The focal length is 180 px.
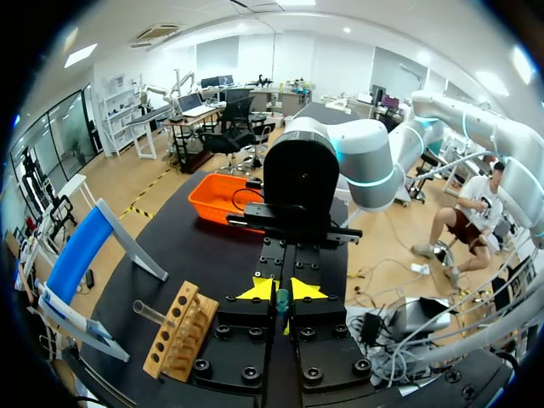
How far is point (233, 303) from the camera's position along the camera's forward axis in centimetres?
8.1

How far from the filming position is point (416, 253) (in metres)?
1.39

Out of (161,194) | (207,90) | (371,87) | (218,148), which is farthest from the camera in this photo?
(207,90)

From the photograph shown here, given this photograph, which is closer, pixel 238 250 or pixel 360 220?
pixel 238 250

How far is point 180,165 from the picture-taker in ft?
6.91

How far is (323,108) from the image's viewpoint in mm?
2043

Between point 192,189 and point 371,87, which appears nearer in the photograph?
point 192,189

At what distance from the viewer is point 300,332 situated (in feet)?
0.23

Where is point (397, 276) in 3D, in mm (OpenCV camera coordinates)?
(992, 544, 1242)

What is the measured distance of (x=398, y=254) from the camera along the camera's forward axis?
55.20 inches

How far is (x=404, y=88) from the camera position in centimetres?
315.1

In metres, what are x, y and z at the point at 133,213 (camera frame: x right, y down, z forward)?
(-1.678, 0.009, 1.556)

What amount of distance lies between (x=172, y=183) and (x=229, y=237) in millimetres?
1946

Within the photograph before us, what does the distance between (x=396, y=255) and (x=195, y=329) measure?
1.67m

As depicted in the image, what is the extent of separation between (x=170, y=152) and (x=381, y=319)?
341.8 centimetres

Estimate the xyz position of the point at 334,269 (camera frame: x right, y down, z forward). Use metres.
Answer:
(0.149, 0.159, 0.472)

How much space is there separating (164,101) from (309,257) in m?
5.64

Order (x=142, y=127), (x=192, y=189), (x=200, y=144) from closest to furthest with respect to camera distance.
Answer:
(x=192, y=189) < (x=200, y=144) < (x=142, y=127)

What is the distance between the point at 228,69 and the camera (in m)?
3.96

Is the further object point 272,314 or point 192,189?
point 192,189

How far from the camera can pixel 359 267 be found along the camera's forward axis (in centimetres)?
132.0

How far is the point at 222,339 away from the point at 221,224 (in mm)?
526

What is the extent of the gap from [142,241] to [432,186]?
149.25 inches
